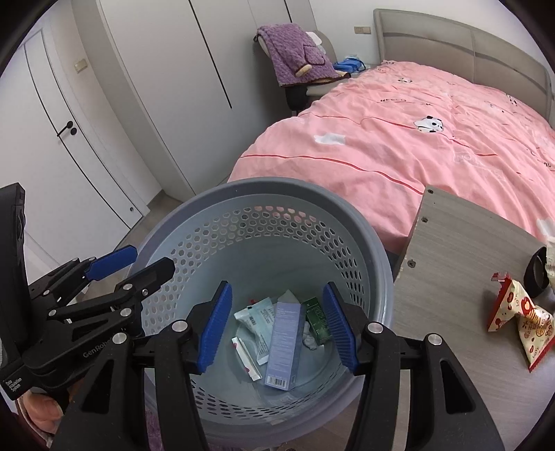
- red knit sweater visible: no
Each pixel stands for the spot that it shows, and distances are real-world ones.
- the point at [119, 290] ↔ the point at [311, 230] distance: 20.6 cm
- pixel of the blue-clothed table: not in this picture
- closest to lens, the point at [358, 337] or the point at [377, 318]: the point at [358, 337]
